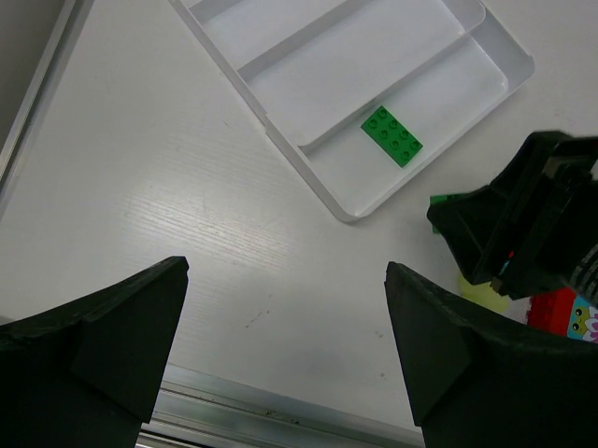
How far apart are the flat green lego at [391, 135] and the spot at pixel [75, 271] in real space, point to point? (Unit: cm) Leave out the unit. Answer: 34.7
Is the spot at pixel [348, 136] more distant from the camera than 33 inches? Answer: No.
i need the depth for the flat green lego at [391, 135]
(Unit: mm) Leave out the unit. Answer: 390
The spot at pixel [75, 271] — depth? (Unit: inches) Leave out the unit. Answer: 13.8
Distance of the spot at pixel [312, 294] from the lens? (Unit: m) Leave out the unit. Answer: 0.373
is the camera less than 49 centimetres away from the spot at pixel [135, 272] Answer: Yes.
